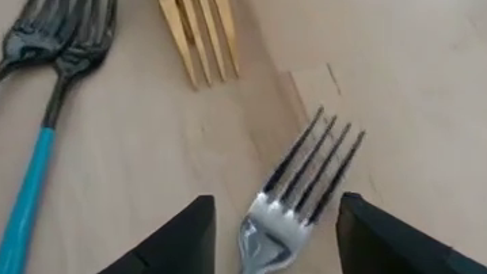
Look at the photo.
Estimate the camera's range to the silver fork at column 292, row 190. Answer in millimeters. approximately 151mm
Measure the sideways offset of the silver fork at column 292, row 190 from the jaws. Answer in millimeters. right by 7mm
